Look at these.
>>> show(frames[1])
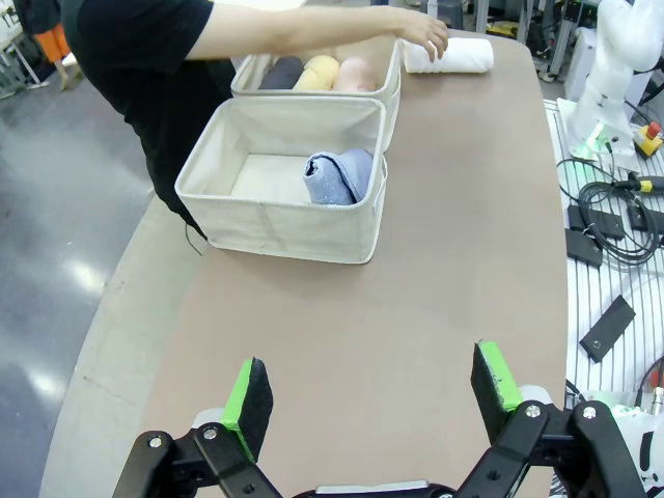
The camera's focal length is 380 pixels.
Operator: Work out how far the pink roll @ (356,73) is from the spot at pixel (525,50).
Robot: 20.6 in.
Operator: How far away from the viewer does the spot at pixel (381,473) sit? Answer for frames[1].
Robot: 16.6 in.
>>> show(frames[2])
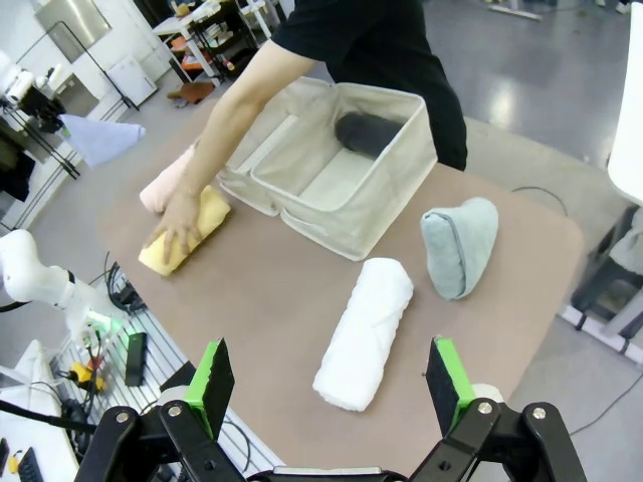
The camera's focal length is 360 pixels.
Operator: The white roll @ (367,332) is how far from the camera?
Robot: 19.0 in.
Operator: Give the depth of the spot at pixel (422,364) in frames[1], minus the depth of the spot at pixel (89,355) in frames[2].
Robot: -15.2 in.
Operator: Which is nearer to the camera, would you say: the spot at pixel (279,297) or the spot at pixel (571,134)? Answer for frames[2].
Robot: The spot at pixel (279,297).
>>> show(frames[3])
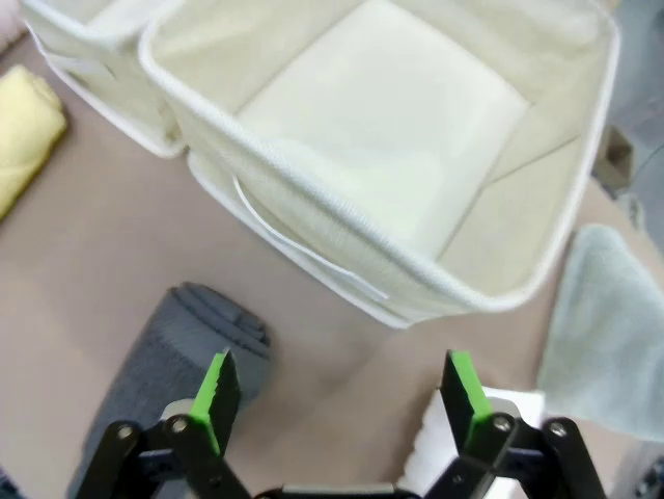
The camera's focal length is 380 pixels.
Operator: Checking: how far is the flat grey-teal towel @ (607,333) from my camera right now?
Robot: 8.9 in.
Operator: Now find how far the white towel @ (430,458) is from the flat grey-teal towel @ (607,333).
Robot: 6.3 in.
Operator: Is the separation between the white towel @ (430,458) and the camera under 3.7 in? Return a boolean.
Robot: False
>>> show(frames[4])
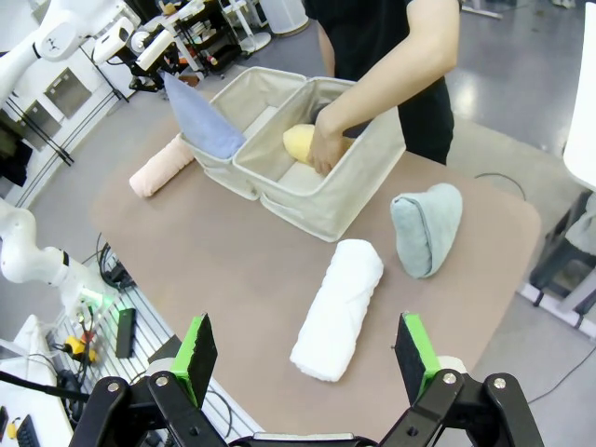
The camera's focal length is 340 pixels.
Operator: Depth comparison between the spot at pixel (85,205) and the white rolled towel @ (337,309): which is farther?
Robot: The spot at pixel (85,205).
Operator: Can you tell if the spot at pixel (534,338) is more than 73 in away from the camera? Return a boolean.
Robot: False
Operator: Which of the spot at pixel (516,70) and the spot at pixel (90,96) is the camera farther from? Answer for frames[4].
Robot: The spot at pixel (90,96).
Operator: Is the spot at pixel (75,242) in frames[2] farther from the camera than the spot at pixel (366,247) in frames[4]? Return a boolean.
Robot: True
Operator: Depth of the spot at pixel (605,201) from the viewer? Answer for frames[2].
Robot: 54.3 in.
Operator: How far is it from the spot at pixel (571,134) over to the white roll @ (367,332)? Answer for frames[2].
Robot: 74.6 in.
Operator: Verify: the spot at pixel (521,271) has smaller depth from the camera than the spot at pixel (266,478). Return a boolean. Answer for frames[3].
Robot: True
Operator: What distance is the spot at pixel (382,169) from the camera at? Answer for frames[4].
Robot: 25.3 in.
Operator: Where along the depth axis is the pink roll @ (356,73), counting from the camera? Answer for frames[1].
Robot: 27.3 in.
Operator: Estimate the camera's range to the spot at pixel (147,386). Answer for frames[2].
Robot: 32.4 in.
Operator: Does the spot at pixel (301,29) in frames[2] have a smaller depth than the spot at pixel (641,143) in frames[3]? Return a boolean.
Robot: True
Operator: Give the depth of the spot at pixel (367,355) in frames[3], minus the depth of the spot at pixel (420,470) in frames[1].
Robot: -5.7 in.
